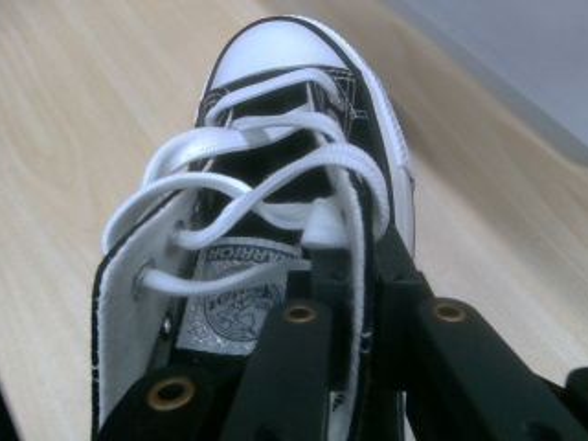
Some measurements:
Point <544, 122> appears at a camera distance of 19.0 centimeters.
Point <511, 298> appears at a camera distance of 17.0 centimeters.
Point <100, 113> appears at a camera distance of 22.6 centimeters.
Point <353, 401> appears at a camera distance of 7.6 centimeters.
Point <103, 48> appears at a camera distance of 24.4 centimeters.
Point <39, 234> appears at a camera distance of 20.0 centimeters.
